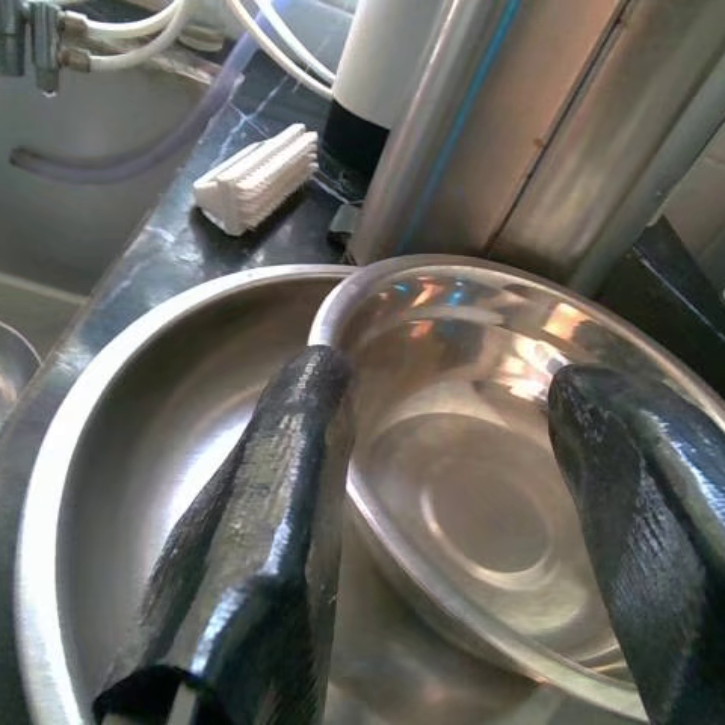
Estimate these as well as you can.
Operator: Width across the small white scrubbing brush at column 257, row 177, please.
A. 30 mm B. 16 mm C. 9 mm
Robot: A
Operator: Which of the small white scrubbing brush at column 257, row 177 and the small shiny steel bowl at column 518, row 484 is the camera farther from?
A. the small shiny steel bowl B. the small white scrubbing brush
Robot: B
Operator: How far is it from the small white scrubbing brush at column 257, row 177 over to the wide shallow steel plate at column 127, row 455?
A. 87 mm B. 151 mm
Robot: B
